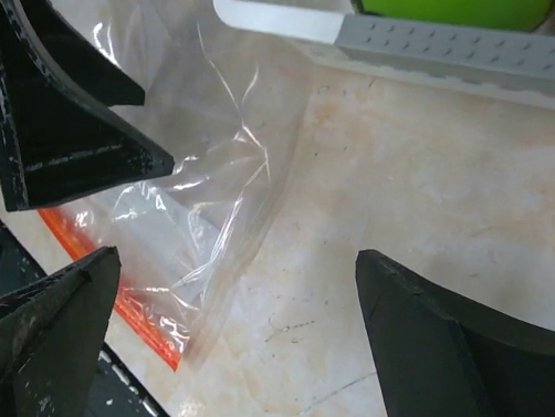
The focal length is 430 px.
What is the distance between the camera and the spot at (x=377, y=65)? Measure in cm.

20.2cm

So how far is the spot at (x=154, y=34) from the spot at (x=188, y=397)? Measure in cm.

25.7cm

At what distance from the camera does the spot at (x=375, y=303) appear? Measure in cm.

13.3cm

